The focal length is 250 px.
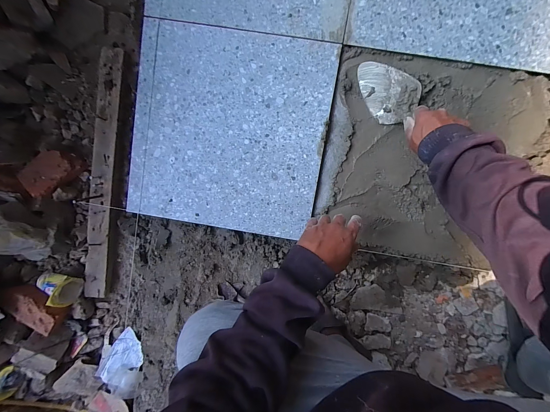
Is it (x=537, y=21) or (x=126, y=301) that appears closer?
(x=537, y=21)

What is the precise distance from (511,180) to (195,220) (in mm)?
507

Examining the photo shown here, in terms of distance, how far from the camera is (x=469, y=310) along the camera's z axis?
0.592 m

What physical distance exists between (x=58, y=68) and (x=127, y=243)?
17.69 inches

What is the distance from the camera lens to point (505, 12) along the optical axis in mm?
457

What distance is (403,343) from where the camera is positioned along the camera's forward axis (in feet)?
1.998

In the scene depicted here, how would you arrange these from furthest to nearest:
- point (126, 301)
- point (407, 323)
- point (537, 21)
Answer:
1. point (126, 301)
2. point (407, 323)
3. point (537, 21)

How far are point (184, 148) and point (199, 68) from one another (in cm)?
16.2

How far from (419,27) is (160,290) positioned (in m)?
0.767

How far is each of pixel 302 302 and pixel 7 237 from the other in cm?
71.4

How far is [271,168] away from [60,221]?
0.541 metres

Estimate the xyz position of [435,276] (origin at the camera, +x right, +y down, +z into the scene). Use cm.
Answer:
(37.3, 16.4, 57.6)

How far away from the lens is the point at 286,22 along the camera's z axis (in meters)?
0.474

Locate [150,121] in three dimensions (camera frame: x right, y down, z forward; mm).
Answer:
(-256, -174, 508)

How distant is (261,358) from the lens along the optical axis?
26.5cm

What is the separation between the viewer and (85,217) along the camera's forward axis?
630mm

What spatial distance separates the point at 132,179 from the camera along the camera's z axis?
523 millimetres

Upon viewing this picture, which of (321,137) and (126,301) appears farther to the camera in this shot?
(126,301)

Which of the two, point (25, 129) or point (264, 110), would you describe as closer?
point (264, 110)

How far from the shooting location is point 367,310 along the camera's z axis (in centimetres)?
62.0

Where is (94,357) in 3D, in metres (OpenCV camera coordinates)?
(-0.492, 0.413, 0.671)

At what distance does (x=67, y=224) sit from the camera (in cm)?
61.5

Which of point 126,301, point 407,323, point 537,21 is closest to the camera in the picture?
point 537,21
